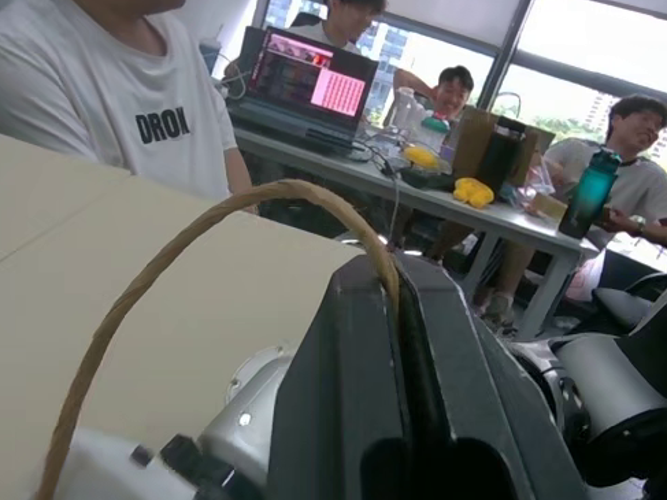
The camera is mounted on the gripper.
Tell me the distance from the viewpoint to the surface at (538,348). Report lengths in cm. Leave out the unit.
33.7
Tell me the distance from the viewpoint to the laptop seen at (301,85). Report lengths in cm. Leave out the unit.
136.4
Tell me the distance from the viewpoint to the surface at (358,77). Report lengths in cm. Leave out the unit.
133.6
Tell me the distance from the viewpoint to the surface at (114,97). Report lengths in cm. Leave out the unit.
83.0
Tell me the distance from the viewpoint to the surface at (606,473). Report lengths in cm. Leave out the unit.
30.3
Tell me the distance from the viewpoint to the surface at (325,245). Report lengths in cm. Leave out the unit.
70.9
